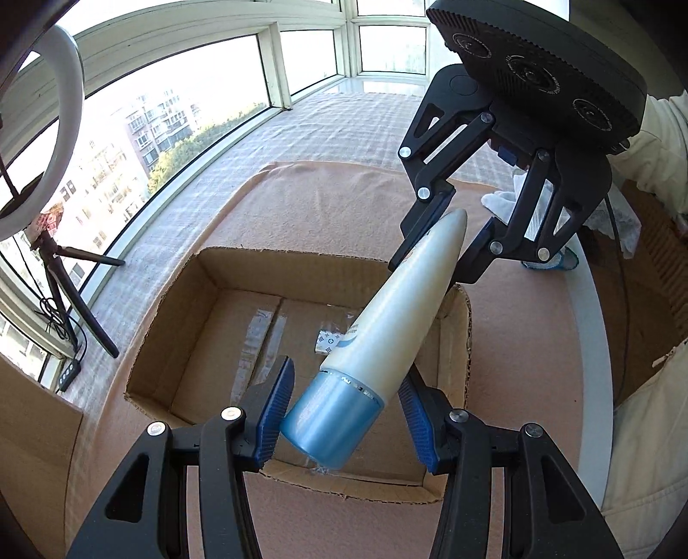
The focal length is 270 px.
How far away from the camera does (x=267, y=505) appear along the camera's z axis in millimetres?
160

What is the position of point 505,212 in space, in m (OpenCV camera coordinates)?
(0.232, -0.117, 0.320)

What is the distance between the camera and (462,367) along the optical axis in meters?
0.163

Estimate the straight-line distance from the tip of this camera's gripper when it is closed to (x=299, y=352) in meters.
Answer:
0.116

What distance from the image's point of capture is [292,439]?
7.2cm

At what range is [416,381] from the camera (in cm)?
9.8

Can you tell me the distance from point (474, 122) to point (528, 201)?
0.170 feet

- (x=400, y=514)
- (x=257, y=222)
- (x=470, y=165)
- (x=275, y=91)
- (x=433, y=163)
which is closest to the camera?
(x=433, y=163)

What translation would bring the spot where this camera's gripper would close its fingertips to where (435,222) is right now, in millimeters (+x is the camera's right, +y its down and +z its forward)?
(49, -73, 4)

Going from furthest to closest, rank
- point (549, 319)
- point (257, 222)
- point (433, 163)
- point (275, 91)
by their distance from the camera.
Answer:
1. point (275, 91)
2. point (257, 222)
3. point (549, 319)
4. point (433, 163)

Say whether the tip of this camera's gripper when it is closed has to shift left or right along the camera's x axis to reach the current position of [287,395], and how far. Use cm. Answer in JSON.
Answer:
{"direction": "left", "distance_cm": 2.3}

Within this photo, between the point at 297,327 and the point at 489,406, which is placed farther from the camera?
the point at 297,327

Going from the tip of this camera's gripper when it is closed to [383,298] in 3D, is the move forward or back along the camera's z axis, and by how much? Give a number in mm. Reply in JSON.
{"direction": "back", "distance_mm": 26}

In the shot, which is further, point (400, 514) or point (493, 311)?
point (493, 311)

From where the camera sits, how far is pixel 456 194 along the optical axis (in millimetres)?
360

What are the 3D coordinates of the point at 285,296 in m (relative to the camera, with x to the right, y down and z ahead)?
(-0.062, 0.004, 0.270)

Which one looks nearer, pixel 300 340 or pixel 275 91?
pixel 300 340

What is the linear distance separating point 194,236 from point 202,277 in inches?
6.12

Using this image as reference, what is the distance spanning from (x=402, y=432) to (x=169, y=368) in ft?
0.729

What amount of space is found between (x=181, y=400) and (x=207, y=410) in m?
0.034

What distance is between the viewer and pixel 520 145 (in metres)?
0.100

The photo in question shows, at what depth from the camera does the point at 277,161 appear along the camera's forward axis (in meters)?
0.451

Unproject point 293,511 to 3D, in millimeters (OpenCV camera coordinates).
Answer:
(-42, 177, 157)

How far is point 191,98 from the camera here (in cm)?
42.7

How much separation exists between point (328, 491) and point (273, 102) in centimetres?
98.0

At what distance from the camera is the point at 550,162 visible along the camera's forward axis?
0.095 meters

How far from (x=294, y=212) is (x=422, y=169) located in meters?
0.259
